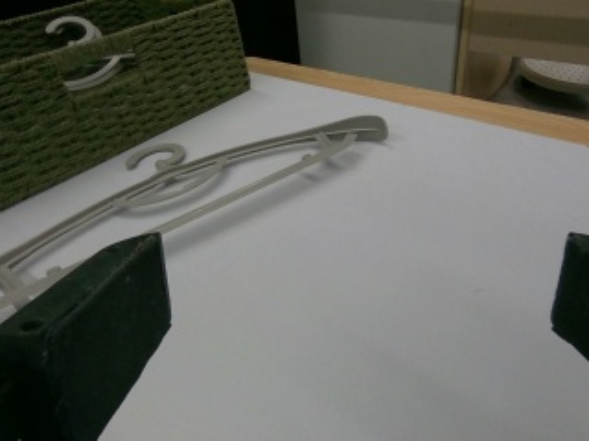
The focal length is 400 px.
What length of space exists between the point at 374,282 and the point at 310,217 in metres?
0.089

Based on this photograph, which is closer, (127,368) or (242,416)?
(127,368)

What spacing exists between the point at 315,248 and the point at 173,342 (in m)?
0.119

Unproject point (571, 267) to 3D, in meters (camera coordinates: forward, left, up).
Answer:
(0.080, -0.059, -0.010)

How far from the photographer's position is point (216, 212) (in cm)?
36.6

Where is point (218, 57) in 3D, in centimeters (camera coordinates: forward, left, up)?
(52.5, 9.8, 21.1)

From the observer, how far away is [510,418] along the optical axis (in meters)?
0.193

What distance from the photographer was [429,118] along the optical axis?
0.441 m

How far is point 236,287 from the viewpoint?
292mm

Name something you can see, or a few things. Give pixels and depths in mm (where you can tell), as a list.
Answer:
- basket (72, 101): 429 mm
- hanger (247, 188)

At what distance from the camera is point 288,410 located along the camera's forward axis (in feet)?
0.712

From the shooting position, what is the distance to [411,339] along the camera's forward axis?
0.237 meters

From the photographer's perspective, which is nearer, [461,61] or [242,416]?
[242,416]

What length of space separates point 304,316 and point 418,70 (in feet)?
4.812

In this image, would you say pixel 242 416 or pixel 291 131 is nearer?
pixel 242 416

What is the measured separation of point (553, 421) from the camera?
18.8 cm

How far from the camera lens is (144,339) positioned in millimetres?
87

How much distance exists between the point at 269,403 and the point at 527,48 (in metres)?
1.445
